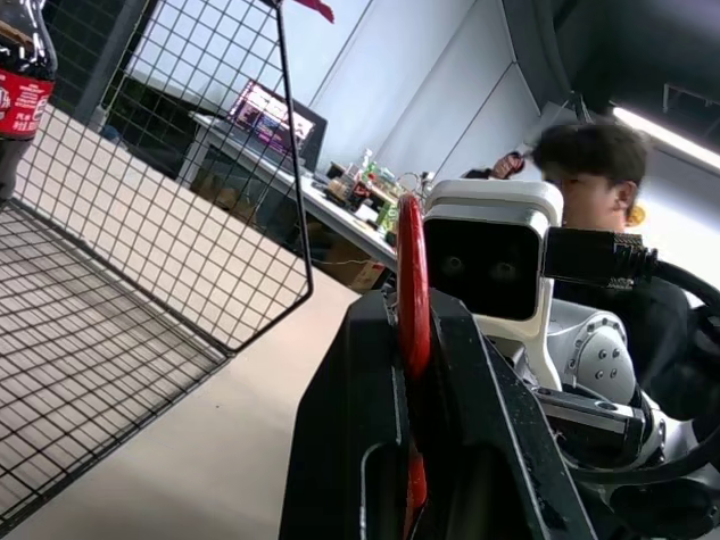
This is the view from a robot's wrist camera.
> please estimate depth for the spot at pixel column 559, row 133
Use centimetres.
85.7 centimetres
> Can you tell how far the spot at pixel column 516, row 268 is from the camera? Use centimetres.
14.2 centimetres
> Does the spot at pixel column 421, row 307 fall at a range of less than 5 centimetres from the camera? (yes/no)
No
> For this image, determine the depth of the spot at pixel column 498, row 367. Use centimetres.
6.7 centimetres
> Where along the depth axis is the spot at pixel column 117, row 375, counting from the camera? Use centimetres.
23.2 centimetres
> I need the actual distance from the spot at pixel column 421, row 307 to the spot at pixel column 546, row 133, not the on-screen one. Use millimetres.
923 millimetres
